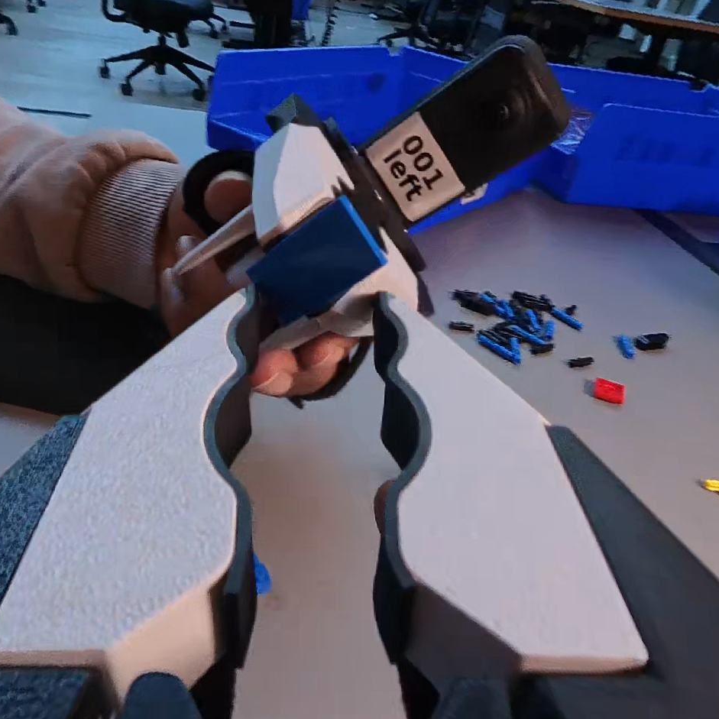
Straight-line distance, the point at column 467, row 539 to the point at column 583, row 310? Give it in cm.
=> 41.2
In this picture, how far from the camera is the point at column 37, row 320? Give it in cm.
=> 30.2
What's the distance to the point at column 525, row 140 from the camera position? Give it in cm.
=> 25.3
